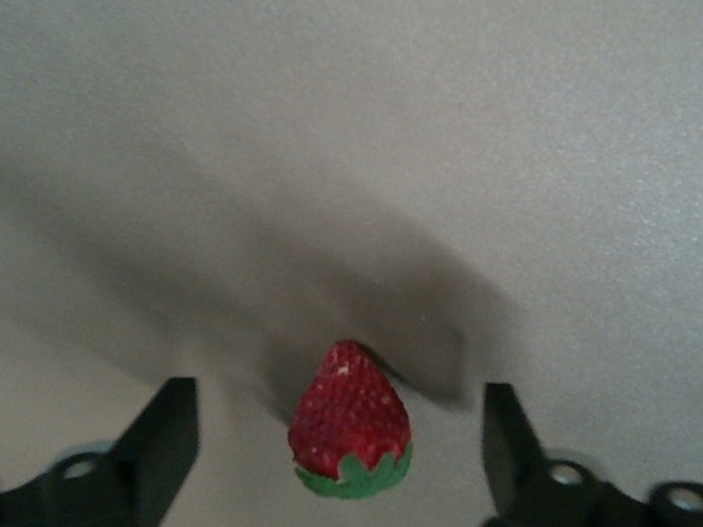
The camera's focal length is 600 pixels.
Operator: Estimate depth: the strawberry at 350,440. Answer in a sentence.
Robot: Measured from the camera, the strawberry at 350,440 is 13 centimetres away.
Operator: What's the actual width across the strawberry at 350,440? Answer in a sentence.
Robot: The breadth of the strawberry at 350,440 is about 3 centimetres.
